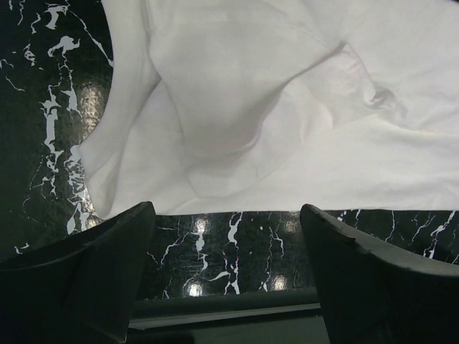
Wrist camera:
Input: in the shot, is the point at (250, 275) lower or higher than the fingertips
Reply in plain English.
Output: The point at (250, 275) is lower in the shot.
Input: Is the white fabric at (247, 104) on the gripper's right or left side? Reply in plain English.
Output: The lateral correction needed for the white fabric at (247, 104) is to the right.
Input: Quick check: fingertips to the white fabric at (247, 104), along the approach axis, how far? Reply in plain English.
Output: Looking down the gripper's axis, the fingertips are behind the white fabric at (247, 104) by 12.4 centimetres.
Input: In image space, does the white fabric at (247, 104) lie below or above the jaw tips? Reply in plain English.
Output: The white fabric at (247, 104) appears above the jaw tips in the frame.
